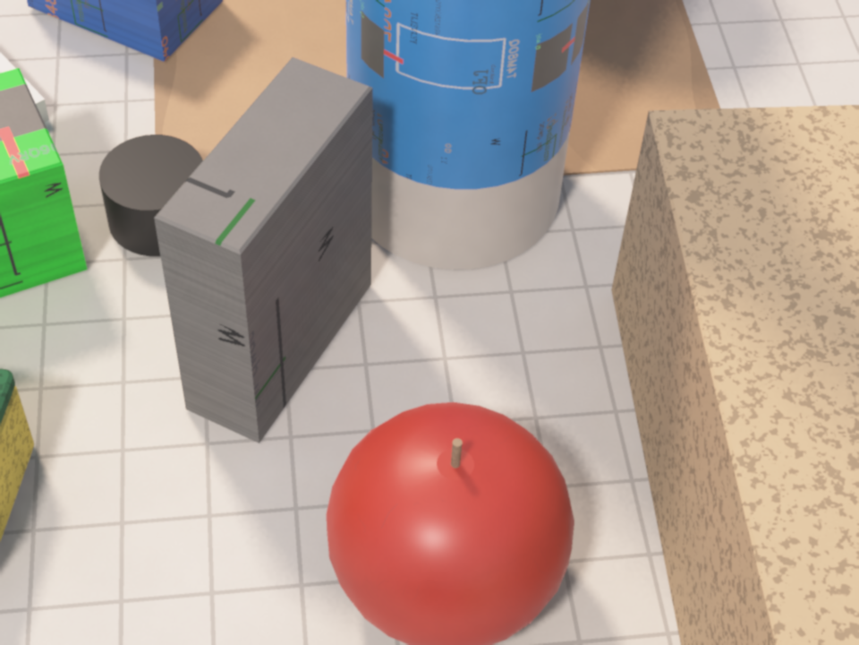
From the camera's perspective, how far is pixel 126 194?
0.494 m

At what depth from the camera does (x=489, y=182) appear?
477 millimetres

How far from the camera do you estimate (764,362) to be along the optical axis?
1.259ft

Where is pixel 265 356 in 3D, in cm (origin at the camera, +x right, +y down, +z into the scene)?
(-4.9, 1.0, 43.9)

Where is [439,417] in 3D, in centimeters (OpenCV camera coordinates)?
(0.3, 2.6, 40.1)

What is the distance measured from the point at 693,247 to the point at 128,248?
0.203 metres

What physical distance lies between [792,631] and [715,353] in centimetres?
7.9

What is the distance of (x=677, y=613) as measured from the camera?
429 millimetres

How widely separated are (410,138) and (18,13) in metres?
0.206

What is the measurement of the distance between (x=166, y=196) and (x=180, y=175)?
1.1cm

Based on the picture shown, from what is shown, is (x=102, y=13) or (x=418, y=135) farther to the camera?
(x=102, y=13)

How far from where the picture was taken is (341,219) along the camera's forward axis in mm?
453

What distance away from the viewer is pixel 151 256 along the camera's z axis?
51.0 cm

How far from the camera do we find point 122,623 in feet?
1.396

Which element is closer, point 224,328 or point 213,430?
point 224,328

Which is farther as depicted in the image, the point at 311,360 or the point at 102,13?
the point at 102,13

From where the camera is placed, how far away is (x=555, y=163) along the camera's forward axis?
0.494 m

